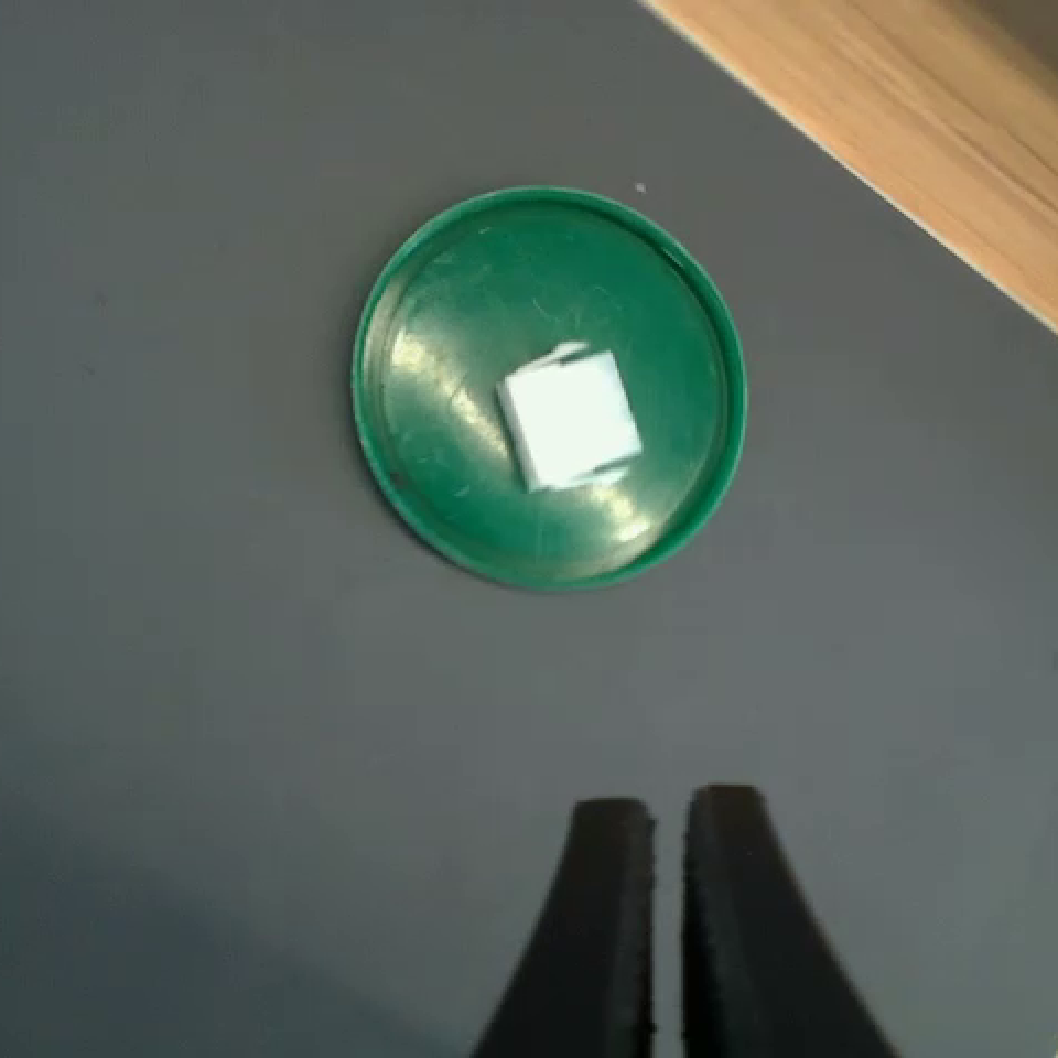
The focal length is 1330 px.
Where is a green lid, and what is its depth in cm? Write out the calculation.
Pixel: (525, 270)
Edges: (549, 188), (549, 587)
Apparent size = 587 - 188 = 399 px
Physical size ≈ 8.7 cm
Distance from the camera = focal length · physical size / apparent size = 1330 · 8.7 / 399 = 29.0 cm
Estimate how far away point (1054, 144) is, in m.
0.334
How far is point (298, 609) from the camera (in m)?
0.280
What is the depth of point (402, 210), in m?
0.291
